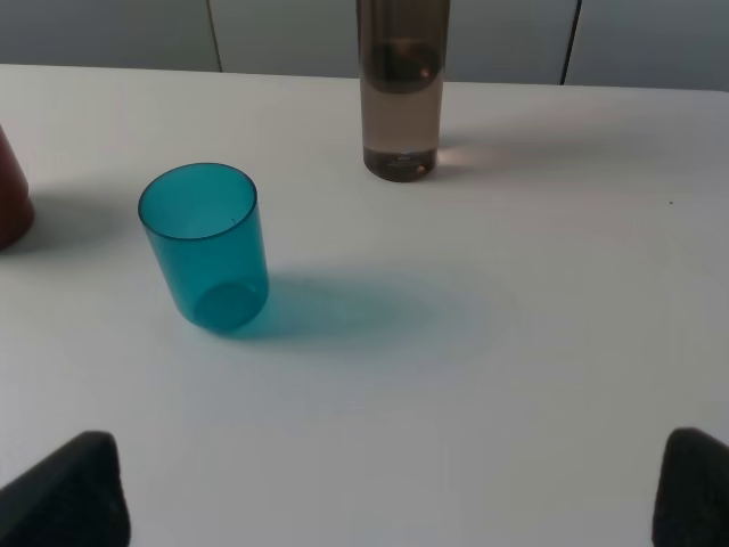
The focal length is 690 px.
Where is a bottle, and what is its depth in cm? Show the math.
Location: (401, 92)
Endpoints: (361, 91), (441, 91)
Size in the image = 441 - 361 = 80 px
Physical size ≈ 6.0 cm
Depth = focal length · physical size / size in the image = 690 · 6.0 / 80 = 51.8 cm
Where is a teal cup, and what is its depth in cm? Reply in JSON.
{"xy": [206, 246], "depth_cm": 39.6}
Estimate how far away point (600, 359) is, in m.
0.46
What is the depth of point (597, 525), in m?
0.38
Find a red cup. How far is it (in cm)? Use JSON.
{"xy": [9, 194], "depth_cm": 50.2}
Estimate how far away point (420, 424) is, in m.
0.42
